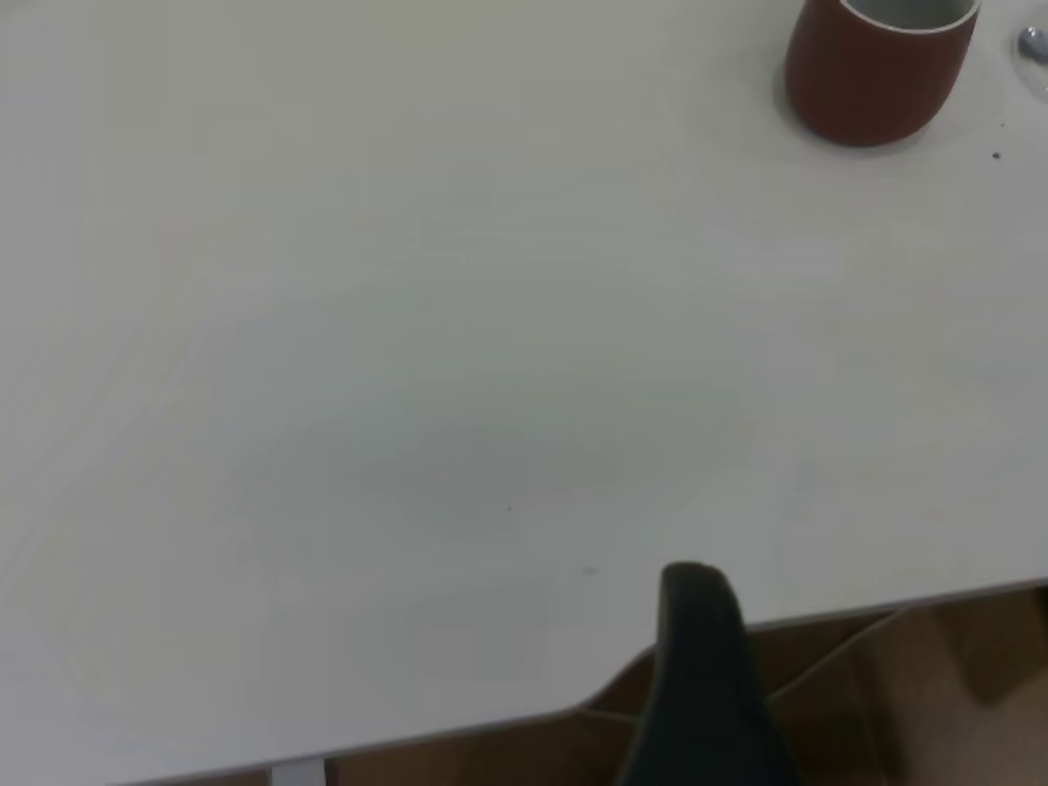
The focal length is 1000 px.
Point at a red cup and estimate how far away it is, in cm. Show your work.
Position in the image: (876, 74)
Endpoints: (783, 74), (958, 74)
Span in pixels = 958 - 783 = 175 px
True span: about 9.1 cm
Depth = focal length * true span / span in pixels = 1000 * 9.1 / 175 = 52.0 cm
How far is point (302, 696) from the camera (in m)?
0.44
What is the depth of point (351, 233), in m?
0.54
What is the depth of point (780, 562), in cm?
46.8
